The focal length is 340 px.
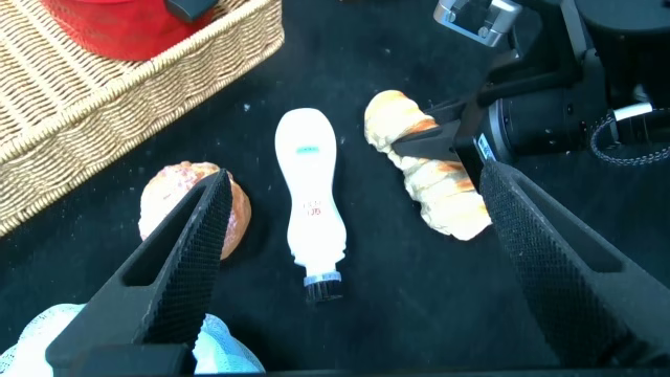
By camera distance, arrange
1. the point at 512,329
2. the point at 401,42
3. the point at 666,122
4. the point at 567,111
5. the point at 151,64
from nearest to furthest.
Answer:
the point at 666,122, the point at 567,111, the point at 151,64, the point at 512,329, the point at 401,42

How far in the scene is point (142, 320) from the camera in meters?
0.065

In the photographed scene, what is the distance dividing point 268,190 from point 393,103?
0.419 feet

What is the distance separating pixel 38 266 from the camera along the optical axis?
240 mm

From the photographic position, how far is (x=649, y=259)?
0.979 feet

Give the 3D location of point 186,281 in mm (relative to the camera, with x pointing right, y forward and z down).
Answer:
(-35, 84, 23)

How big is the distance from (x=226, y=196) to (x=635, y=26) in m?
0.169

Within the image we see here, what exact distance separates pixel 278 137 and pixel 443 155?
0.413ft

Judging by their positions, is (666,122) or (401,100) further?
(401,100)

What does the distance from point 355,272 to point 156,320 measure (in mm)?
205

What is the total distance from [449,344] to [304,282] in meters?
0.119

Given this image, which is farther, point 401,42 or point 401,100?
point 401,42

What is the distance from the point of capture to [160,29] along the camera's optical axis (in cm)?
27.6

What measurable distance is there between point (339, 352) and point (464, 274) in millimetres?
116

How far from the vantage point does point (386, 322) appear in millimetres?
251

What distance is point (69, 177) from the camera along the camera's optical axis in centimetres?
25.0

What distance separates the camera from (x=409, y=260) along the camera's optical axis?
0.270 meters

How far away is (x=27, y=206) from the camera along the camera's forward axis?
242 mm

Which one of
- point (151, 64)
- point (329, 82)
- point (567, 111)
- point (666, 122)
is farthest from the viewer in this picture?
point (329, 82)

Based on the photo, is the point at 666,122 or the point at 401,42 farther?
the point at 401,42

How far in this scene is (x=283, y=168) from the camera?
0.858 feet

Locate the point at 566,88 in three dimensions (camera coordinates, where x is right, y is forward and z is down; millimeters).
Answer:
(134, 188, -56)

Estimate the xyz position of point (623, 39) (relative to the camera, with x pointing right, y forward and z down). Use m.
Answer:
(0.121, 0.138, -0.061)
